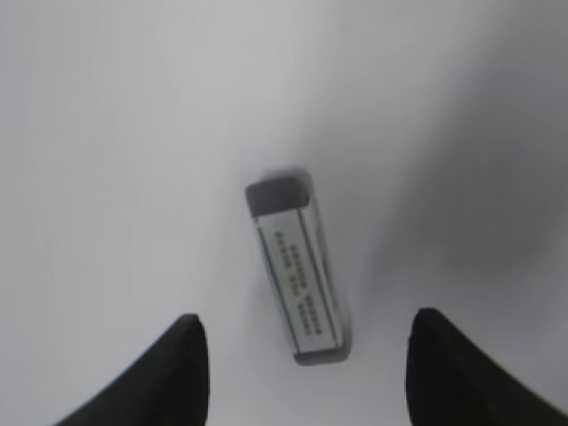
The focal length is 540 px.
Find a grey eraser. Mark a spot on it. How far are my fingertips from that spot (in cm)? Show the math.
Where the fingertips would meet: pixel (309, 353), depth ≈ 12.1 cm
Grey eraser: pixel (296, 273), depth ≈ 14.6 cm
Forward = object depth - fingertip depth = 14.6 - 12.1 = 2.5 cm
Right of the fingertips ≈ -0.4 cm
Down from the fingertips ≈ -1.7 cm
Straight-line distance = √(forward² + right² + down²) = √(2.5² + (-0.4)² + (-1.7)²) = 3.0 cm
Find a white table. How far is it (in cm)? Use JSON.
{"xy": [94, 141], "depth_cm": 14.6}
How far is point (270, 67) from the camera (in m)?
0.135
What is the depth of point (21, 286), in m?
0.166
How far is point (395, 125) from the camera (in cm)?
13.9
